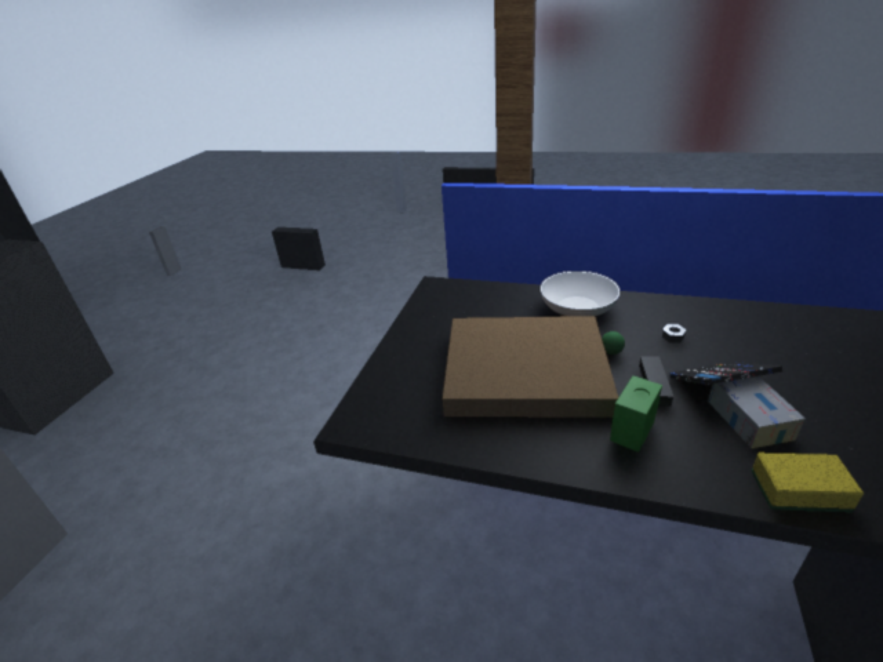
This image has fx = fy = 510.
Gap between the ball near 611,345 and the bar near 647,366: 3.3 cm
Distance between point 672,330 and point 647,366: 13.8 cm
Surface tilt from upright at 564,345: 90°
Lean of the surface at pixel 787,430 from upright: 0°
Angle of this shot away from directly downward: 56°
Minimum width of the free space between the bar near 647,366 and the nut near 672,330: 7.6 cm
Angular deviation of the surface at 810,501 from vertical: 0°
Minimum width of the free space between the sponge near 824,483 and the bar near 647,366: 13.8 cm
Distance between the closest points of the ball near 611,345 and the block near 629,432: 12.8 cm
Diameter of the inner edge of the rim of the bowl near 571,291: 14.3 cm
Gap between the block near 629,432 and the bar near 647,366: 3.1 cm
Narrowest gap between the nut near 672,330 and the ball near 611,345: 8.5 cm
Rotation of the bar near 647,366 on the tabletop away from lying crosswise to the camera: 83°
